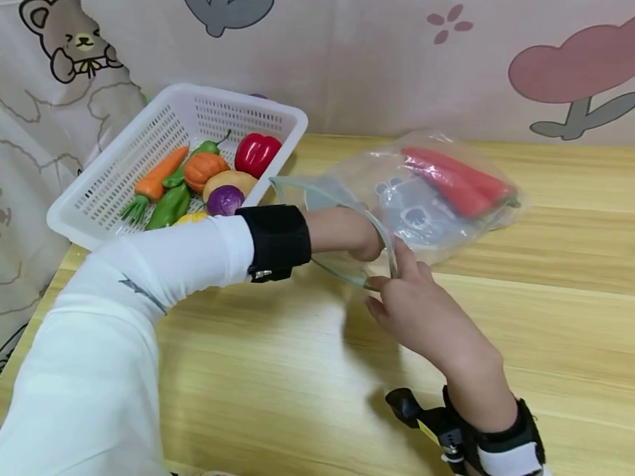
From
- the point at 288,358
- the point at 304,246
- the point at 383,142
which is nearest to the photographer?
the point at 304,246

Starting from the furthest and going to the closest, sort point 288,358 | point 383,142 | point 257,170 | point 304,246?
point 383,142
point 257,170
point 288,358
point 304,246

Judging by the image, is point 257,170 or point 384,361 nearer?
point 384,361

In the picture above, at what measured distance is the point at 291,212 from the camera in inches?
11.76

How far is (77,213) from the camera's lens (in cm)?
43.6

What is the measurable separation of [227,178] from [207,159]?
1.91 inches

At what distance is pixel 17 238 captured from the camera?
0.40 metres

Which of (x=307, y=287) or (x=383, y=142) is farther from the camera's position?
(x=383, y=142)

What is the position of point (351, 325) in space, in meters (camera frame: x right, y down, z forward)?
(0.044, 0.129, 0.456)

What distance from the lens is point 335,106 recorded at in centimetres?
54.9

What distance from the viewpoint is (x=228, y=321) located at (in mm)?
451

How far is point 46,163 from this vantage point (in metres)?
0.44

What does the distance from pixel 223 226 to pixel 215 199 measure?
0.593 ft

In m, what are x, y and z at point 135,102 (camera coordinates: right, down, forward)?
(-0.345, -0.287, 0.587)

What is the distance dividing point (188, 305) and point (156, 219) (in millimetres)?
155

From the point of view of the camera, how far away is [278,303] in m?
0.47

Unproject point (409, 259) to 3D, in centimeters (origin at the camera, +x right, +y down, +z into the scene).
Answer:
(9.0, 2.4, 35.6)

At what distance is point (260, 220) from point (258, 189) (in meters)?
0.17

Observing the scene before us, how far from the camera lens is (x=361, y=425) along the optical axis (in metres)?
0.41

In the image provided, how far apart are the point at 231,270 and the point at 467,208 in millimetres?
380

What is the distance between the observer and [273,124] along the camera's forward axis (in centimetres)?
54.3

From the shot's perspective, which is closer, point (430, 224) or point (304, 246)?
point (304, 246)

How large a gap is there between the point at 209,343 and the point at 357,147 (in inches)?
17.17
